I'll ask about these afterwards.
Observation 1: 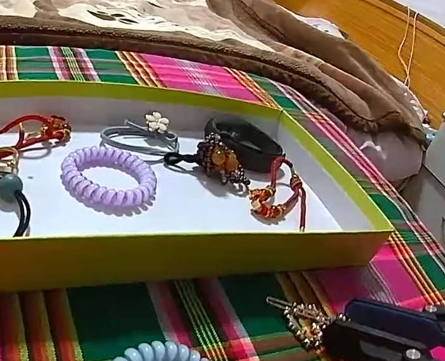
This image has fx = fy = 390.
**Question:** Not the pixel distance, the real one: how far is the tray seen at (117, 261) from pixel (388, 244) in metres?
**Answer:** Around 0.23 m

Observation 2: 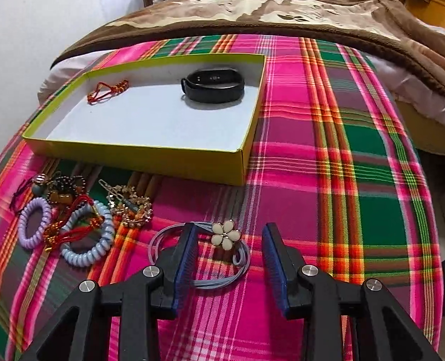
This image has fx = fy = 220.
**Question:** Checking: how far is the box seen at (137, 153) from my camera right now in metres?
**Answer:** Around 0.14 m

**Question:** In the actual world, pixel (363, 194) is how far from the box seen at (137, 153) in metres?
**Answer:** Around 0.16 m

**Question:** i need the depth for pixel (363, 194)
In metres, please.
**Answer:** Around 0.13 m

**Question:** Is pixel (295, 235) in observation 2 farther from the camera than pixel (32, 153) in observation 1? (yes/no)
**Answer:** No

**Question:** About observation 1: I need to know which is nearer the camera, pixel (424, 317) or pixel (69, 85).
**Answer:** Pixel (424, 317)

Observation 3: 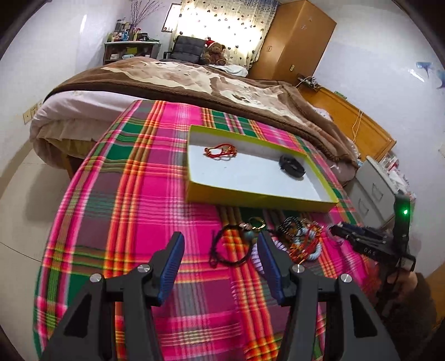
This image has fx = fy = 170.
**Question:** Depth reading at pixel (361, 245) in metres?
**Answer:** Around 0.17 m

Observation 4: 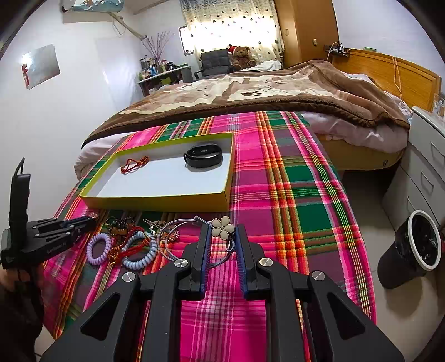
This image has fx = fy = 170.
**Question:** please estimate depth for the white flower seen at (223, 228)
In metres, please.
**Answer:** Around 0.12 m

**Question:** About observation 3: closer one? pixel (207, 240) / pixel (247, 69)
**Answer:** Pixel (207, 240)

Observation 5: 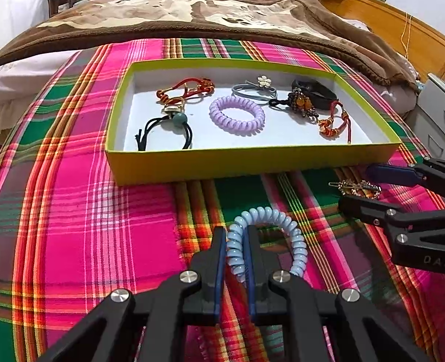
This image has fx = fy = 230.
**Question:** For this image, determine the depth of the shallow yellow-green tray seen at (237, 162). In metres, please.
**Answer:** Around 0.15 m

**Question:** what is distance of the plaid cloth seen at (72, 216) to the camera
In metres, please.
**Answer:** Around 0.13 m

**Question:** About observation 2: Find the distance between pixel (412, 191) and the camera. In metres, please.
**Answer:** Around 0.12 m

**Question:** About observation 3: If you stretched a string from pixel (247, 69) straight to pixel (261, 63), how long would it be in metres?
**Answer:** Around 0.31 m

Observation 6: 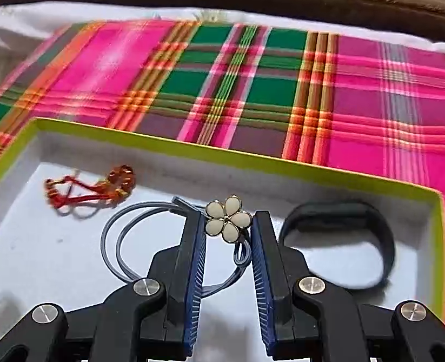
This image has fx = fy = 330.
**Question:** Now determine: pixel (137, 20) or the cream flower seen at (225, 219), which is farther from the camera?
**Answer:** Pixel (137, 20)

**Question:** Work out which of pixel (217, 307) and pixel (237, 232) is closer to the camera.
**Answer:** Pixel (237, 232)

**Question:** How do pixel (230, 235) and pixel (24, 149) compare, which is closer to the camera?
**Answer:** Pixel (230, 235)

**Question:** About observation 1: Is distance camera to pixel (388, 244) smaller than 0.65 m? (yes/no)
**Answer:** Yes

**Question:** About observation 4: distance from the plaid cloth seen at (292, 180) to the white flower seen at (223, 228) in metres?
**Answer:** Around 0.15 m

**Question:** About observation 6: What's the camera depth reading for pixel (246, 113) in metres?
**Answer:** Around 0.24 m

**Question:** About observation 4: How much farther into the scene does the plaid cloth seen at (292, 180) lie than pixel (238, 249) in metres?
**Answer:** Around 0.12 m

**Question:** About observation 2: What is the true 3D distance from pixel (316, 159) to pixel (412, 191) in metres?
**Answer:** Around 0.09 m

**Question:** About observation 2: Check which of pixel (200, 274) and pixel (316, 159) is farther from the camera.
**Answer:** Pixel (316, 159)

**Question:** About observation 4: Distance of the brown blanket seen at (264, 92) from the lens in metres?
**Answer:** Around 0.86 m

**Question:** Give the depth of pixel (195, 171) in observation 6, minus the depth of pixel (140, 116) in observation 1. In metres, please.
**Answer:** -0.08 m

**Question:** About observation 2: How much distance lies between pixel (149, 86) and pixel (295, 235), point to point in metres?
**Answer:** Around 0.24 m

